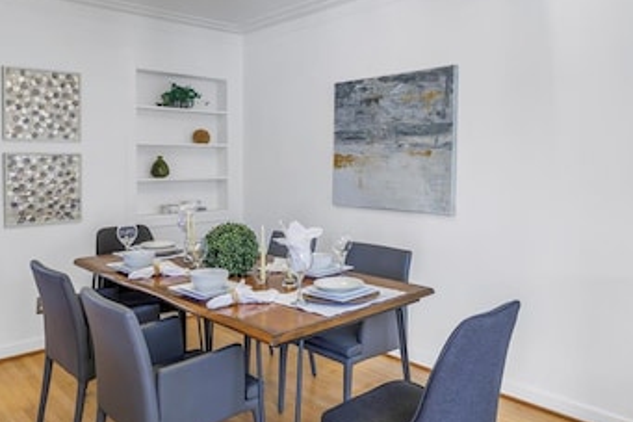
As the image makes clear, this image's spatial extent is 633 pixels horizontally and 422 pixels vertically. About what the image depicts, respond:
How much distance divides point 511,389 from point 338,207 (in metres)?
1.69

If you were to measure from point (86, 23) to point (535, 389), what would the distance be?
3877 mm

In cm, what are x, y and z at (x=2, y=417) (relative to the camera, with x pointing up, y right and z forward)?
(-109, -167, 289)

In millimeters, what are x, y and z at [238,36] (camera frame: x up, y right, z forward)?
(1632, -725, 4816)

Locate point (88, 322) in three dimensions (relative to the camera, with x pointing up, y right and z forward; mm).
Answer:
(-434, -904, 2126)

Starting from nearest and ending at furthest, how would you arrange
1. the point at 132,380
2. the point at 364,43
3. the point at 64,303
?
the point at 132,380
the point at 64,303
the point at 364,43

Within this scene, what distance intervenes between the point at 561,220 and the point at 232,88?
312 cm

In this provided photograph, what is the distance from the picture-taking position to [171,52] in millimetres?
4385

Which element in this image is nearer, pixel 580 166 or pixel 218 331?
pixel 580 166

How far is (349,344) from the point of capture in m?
2.66

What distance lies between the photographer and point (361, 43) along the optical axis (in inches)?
148

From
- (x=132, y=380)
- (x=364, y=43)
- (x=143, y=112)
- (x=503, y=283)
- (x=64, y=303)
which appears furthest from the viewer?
(x=143, y=112)

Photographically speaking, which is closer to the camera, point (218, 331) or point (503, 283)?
point (503, 283)

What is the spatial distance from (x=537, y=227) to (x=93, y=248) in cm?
313

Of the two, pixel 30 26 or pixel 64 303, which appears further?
pixel 30 26

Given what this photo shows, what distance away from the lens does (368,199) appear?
379 cm

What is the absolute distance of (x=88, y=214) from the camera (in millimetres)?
4008

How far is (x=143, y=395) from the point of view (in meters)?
1.80

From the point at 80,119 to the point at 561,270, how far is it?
3.38 metres

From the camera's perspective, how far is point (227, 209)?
493 cm

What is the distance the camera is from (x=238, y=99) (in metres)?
4.87

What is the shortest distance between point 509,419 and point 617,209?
1.22m

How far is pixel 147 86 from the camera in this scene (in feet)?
14.7
